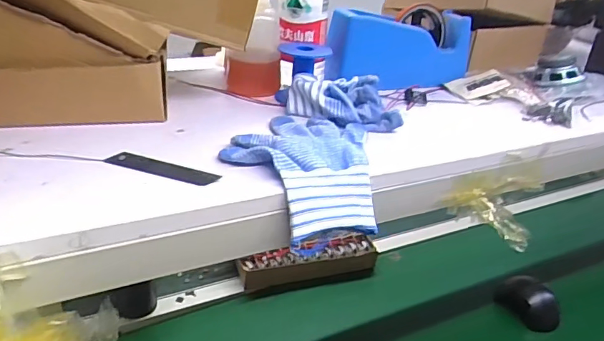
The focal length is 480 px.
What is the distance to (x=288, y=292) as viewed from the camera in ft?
3.375

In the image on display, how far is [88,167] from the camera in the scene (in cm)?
40.2

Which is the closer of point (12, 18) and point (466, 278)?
point (12, 18)

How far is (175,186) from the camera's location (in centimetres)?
38.6

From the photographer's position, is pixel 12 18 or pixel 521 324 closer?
pixel 12 18

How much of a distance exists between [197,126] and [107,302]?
1.855 feet

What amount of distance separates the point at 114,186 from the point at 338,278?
758 mm

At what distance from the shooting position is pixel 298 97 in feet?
1.774

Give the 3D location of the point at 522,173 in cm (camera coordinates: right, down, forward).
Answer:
(23.9, 0.3, 52.5)

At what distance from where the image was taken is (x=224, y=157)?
1.402 feet

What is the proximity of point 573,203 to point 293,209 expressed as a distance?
5.453ft

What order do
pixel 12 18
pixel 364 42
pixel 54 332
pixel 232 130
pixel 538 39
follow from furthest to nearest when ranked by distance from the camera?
pixel 538 39
pixel 364 42
pixel 232 130
pixel 12 18
pixel 54 332

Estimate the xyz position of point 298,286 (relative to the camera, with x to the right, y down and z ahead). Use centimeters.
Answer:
(-0.8, 24.9, 103.6)

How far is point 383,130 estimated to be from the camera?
0.518 metres

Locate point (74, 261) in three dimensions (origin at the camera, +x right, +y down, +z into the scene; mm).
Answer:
(-162, 65, 346)

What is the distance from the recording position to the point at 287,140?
44.5 cm

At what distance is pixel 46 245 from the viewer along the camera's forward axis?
31.9 cm

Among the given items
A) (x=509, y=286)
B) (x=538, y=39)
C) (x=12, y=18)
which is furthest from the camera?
(x=509, y=286)

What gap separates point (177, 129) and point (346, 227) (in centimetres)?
20.2

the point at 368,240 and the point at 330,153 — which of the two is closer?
the point at 330,153

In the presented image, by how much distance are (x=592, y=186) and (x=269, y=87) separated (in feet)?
4.754

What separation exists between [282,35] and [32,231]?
380mm

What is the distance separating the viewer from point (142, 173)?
15.81 inches
